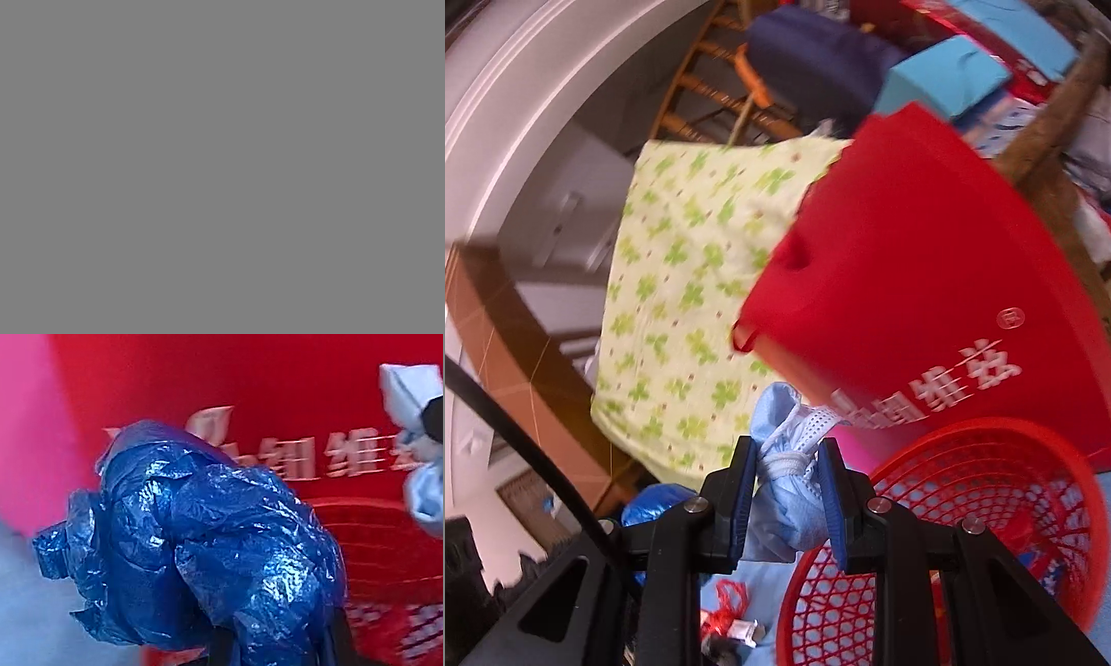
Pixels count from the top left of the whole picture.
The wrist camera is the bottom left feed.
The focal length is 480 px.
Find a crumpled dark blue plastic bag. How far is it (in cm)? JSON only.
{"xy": [190, 549], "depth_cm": 11.4}
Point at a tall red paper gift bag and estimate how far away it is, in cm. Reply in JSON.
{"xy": [276, 354], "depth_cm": 28.2}
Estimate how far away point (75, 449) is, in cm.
43.6
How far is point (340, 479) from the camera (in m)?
0.340
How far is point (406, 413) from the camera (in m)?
0.192
